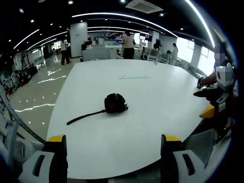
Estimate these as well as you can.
Prompt: distance from camera to pixel (63, 63) (mm)?
Response: 3445 mm

Prompt: How far from the camera would you say the tape measure at (115, 103) is (mm)?
Response: 323 mm

Prompt: If you measured from the camera, how much farther would pixel (169, 58) be than the table at (126, 139) (mm)?
Response: 2597 mm

Prompt: Is pixel (92, 74) less than 400 mm from the camera? Answer yes or no.
Response: no

Prompt: Judge whether pixel (118, 88) lies more than 300 mm away from the camera. Answer yes or no.
Response: yes

Prompt: Pixel (130, 37) is how far from the camera (mm)?
Response: 2361 mm

Prompt: What's the depth to pixel (109, 43) (mm)?
Response: 4647 mm

Prompt: How far away does pixel (69, 144) sit from the point where this was shot (mm)?
Response: 225 mm

